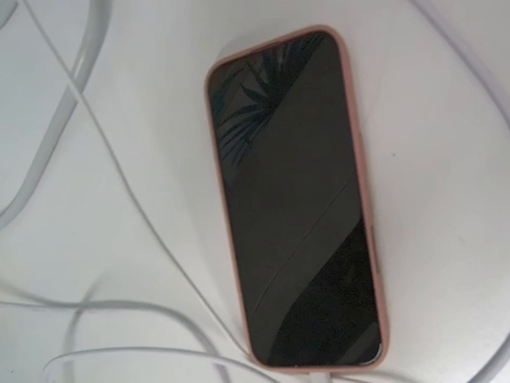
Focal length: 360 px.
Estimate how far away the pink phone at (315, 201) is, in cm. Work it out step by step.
Real size ≈ 7.6 cm
Edges: (226, 215), (368, 193)
Size in pixels = √((368 − 226)² + (215 − 193)²) = 144 px
Depth = focal length × real size / size in pixels = 360 × 7.6 / 144 = 19.0 cm
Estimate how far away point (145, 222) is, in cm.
22.1
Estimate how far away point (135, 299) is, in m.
0.229
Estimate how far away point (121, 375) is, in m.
0.239
